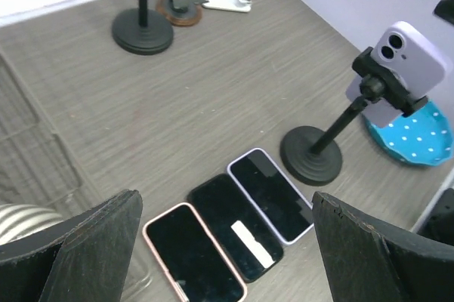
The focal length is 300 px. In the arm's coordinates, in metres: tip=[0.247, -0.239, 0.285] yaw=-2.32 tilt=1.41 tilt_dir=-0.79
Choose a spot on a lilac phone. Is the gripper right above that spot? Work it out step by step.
Lilac phone: at (408, 52)
Where the gripper would land: (180, 276)
Offset right in the picture: about 0.187 m
Offset up in the picture: about 0.178 m
Picture right, in the arm's axes = (cos(yaw), sin(yaw)) = (cos(-2.32), sin(-2.32)) = (-0.681, -0.732)
Picture up, in the arm's axes = (-sin(yaw), cos(yaw)) = (0.732, -0.681)
Move = offset right * picture right + offset up * picture up = 0.187 * (-0.681, -0.732) + 0.178 * (0.732, -0.681) = (0.003, -0.258) m
Goal = tip + move = (0.247, -0.239) + (0.003, -0.258) = (0.250, -0.497) m
Distance to move = sqrt(0.003^2 + (-0.258)^2) = 0.258 m
Lined up (within 0.02 m)? 0.258 >= 0.02, so no
